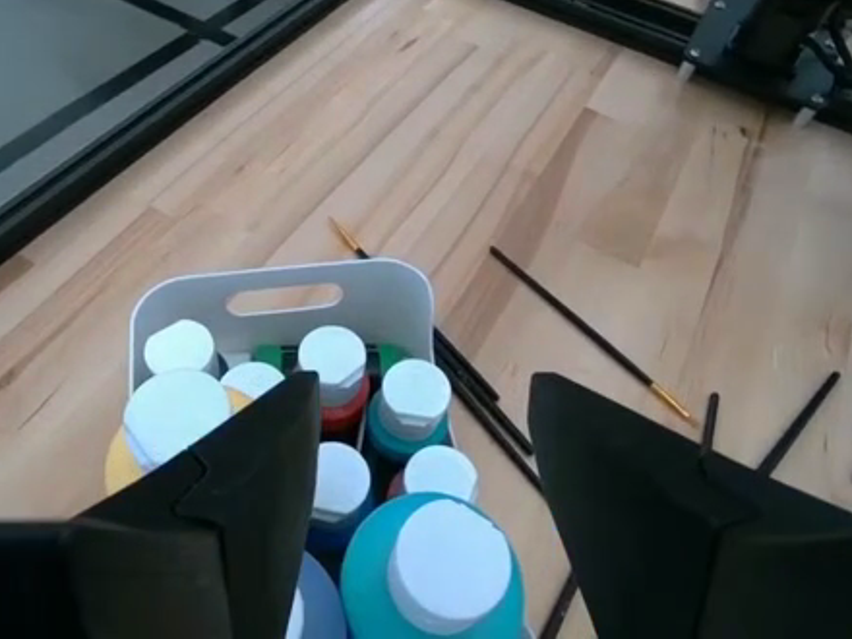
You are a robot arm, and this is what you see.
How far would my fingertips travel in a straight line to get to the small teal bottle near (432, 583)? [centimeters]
5.5

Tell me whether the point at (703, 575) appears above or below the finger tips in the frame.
below

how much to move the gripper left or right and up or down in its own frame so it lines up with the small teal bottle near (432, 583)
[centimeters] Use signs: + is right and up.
0.4, -5.3

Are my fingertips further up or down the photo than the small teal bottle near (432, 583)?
up

